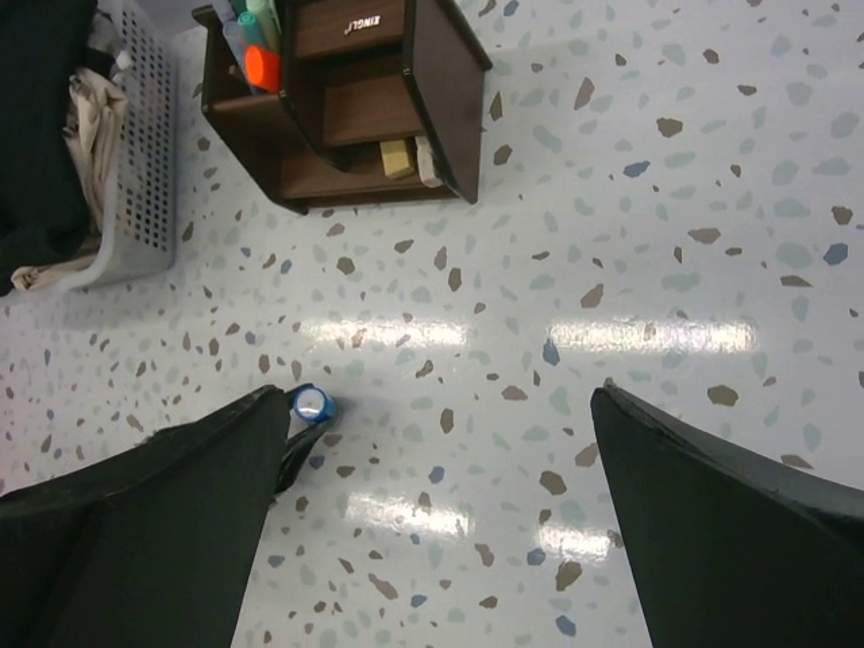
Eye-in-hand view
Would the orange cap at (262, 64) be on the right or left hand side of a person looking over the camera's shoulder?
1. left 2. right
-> 1
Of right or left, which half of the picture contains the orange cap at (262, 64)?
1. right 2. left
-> 2
